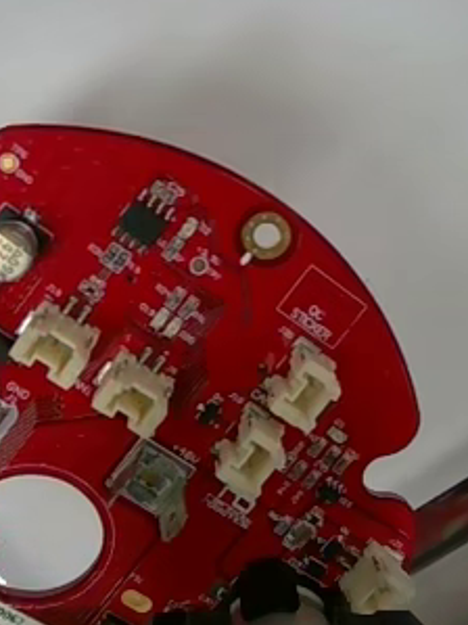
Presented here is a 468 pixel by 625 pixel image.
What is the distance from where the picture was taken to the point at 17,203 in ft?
0.34

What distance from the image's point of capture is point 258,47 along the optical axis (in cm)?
13.8

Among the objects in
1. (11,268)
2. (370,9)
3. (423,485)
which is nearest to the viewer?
(11,268)

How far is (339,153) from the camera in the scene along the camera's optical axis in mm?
146

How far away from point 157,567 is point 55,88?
3.09 inches

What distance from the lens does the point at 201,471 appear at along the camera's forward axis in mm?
117

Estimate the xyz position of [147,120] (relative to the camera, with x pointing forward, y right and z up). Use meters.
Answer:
(0.142, -0.015, 0.033)

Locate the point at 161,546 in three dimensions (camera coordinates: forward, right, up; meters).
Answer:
(0.121, -0.010, -0.033)

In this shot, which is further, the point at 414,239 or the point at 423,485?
the point at 423,485

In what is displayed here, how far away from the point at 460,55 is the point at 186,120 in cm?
5.0

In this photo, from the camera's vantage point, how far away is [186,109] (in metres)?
0.14

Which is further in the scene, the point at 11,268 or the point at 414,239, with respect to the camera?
the point at 414,239

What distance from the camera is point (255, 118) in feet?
0.47

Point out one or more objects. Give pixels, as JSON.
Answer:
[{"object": "round red circuit board", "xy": [99, 396]}]

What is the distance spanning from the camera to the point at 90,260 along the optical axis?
4.19 inches

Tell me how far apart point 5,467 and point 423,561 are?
0.319 feet

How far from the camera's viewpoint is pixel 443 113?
0.14 metres

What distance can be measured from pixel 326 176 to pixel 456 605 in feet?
0.30
